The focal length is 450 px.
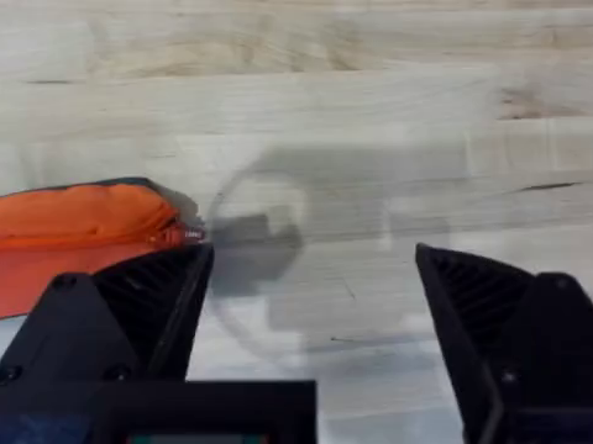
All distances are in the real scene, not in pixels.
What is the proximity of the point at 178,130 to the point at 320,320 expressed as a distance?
0.188 metres

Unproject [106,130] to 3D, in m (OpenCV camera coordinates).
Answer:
(-0.145, -0.071, 0.350)

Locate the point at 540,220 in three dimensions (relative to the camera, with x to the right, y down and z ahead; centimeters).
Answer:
(20.6, -0.2, 37.7)

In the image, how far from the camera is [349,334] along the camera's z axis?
36.9 centimetres

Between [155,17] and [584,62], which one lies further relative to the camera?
[584,62]

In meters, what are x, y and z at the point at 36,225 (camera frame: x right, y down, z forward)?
(-0.165, 0.002, 0.293)

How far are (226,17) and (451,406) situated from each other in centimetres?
36.6

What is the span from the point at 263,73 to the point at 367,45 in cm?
8.7

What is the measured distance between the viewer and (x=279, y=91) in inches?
14.10

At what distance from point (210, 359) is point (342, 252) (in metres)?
0.136

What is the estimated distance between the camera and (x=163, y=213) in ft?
1.049

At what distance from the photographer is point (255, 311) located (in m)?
0.363

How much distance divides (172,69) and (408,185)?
20.8cm

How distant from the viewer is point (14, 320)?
1.153 feet

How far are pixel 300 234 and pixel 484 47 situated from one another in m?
0.218

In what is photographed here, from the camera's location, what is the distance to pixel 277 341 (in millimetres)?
365

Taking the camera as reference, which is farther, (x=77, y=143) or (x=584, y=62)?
(x=584, y=62)

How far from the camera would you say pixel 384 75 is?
363 millimetres

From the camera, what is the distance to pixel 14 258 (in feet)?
0.960

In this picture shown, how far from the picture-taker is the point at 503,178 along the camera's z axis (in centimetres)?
37.3
